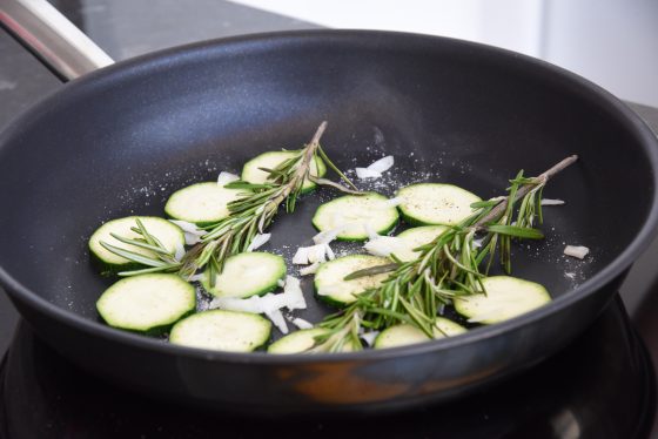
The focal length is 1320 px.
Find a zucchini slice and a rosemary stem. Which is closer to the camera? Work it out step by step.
Zucchini slice: at (222, 331), depth ≈ 56.0 cm
Rosemary stem: at (525, 190), depth ≈ 62.2 cm
Comparison: 56.0 < 62.2
Closer: zucchini slice
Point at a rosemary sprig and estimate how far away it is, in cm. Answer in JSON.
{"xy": [443, 267], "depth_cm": 57.8}
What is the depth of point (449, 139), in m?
0.699
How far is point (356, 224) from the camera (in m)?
0.637
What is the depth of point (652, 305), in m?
0.575
